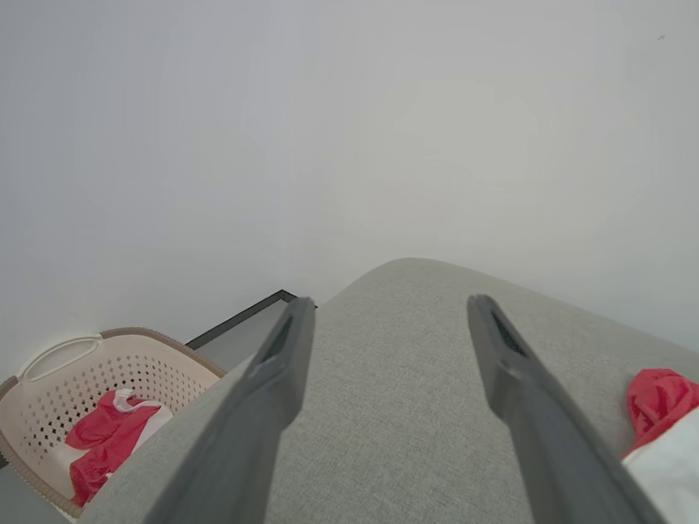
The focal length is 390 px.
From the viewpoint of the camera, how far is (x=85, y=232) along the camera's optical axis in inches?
23.34

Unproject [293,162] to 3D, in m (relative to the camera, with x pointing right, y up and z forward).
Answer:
(-0.120, 0.215, 0.840)

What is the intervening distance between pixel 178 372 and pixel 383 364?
46.6 centimetres

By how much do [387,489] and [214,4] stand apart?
28.38 inches

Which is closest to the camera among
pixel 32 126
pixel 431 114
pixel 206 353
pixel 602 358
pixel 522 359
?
pixel 522 359

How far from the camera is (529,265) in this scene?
0.623 m

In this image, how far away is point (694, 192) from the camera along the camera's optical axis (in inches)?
18.14

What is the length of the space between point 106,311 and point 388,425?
56.3cm

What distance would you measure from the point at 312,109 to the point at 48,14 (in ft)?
1.352

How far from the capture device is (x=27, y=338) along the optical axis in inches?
22.37

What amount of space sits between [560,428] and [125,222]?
2.294 feet

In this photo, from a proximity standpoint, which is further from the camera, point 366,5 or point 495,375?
point 366,5

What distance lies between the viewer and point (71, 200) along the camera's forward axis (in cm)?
56.5

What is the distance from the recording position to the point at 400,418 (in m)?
0.295

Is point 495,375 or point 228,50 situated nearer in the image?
point 495,375

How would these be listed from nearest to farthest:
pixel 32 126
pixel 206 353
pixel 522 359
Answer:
pixel 522 359 < pixel 32 126 < pixel 206 353

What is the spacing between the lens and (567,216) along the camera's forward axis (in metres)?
0.562

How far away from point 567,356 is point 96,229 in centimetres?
65.4

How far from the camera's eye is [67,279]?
0.591m

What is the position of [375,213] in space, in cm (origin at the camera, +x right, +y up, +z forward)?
(5.2, 9.8, 76.7)

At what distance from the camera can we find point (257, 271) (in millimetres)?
945

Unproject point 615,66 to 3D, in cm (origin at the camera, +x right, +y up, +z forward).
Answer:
(35.5, 26.3, 46.2)
